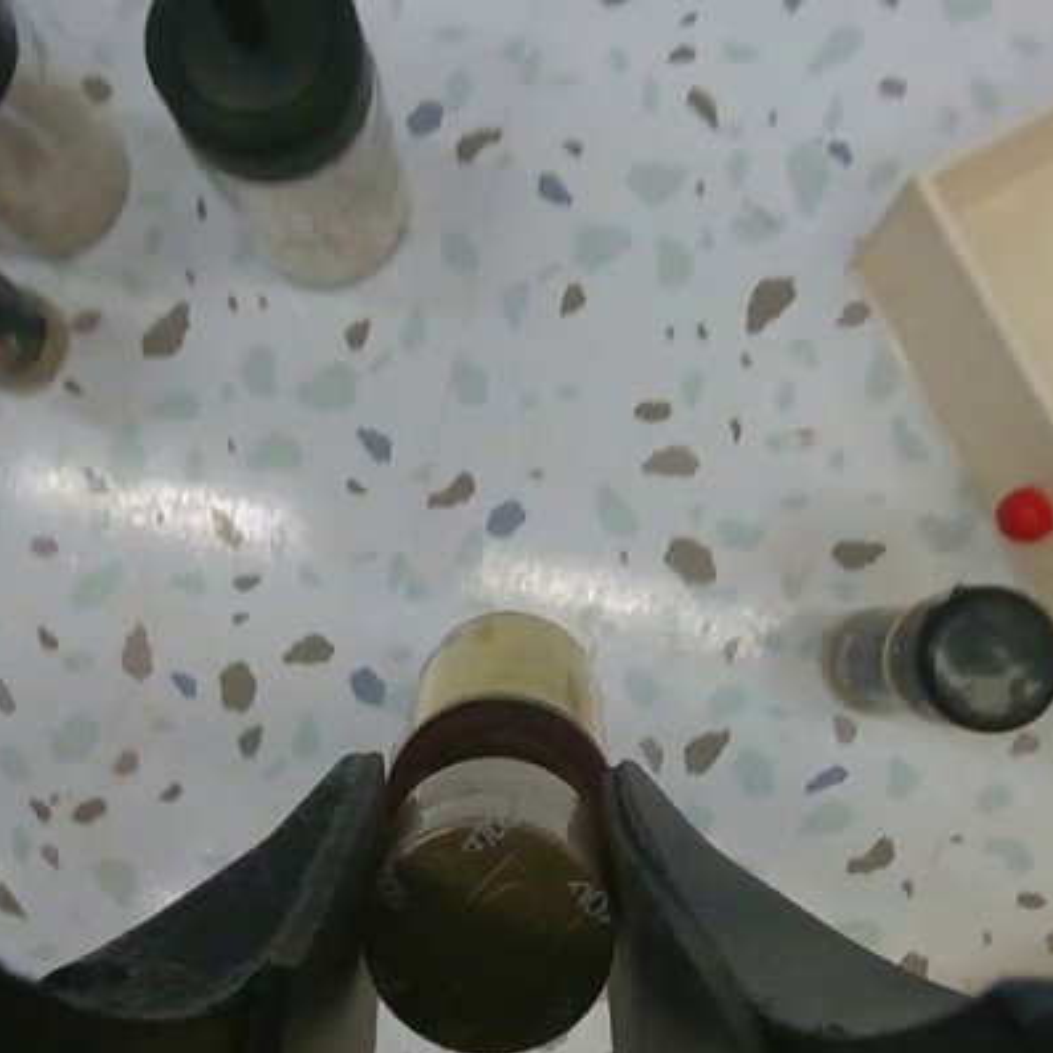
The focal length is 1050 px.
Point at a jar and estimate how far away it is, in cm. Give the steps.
Position in the image: (266, 80)
Endpoints: (198, 157), (383, 102)
Span in the image = sqrt((383 - 198)^2 + (157 - 102)^2) = 193 px
Physical span: about 5.8 cm
Distance = focal length * physical span / span in the image = 1050 * 5.8 / 193 = 31.6 cm
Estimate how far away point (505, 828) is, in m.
0.107
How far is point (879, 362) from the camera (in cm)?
39.0
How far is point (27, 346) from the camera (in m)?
0.376
